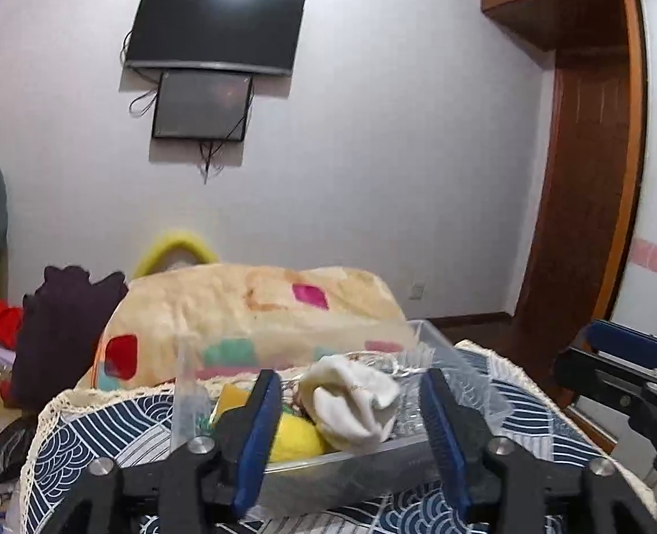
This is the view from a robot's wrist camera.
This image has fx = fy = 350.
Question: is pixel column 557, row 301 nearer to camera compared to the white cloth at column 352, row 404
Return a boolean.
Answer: false

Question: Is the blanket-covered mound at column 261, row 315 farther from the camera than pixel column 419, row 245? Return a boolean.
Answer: false

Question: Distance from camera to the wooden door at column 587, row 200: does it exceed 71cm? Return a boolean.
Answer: true

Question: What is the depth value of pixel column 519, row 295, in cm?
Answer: approx. 230cm

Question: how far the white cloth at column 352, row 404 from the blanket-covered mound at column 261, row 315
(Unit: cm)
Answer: approx. 54cm

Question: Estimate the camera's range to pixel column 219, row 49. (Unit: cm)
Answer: approx. 123cm

